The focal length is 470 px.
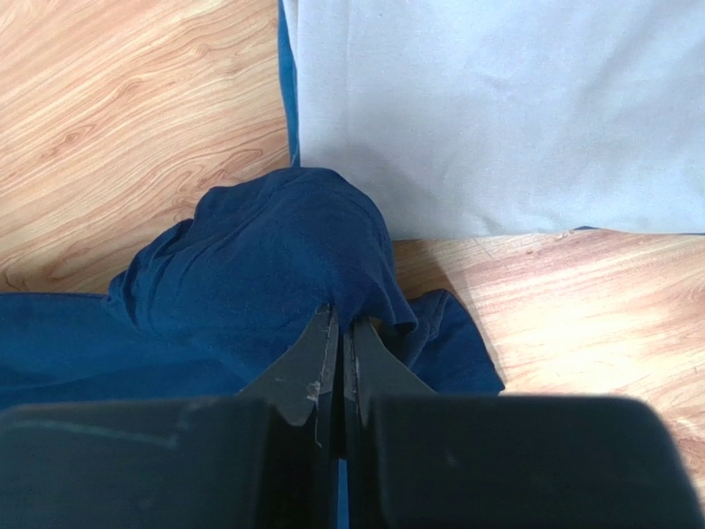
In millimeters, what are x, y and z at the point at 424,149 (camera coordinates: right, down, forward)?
(35, -56, 232)

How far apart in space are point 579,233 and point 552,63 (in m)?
0.11

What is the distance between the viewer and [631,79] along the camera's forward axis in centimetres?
20.7

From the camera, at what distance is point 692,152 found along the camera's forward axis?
0.20 meters

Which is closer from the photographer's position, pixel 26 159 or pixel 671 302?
pixel 671 302

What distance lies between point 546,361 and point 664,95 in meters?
0.16

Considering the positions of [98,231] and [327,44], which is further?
[98,231]

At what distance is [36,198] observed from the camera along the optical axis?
1.169ft

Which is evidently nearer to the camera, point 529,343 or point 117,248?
point 529,343

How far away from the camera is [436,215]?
235mm

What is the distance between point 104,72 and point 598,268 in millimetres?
348

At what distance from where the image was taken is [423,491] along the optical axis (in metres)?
0.03

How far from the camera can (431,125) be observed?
0.23 m

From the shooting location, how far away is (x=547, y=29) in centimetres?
21.5

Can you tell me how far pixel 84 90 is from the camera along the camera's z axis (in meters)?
0.33

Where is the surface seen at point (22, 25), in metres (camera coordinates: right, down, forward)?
(-0.235, -0.170, 0.330)

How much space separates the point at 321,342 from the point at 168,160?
26.5 cm

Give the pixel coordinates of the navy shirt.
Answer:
[268, 254]
